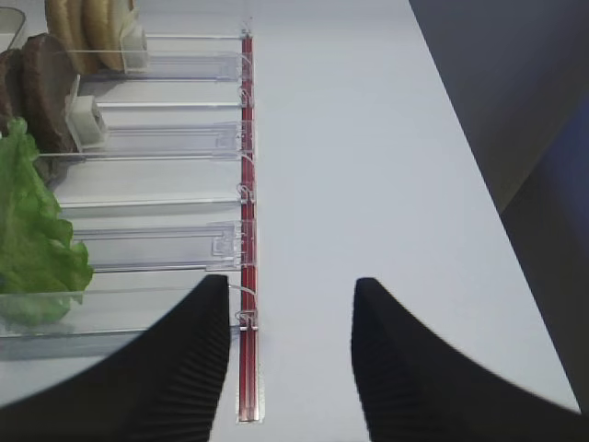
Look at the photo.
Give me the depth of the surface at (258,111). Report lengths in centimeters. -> 42.7
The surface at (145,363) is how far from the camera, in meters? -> 0.074
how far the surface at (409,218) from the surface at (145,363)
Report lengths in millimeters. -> 308
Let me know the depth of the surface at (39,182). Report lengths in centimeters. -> 24.3
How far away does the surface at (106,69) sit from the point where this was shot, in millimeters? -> 428
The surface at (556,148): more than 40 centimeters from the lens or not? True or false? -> True.
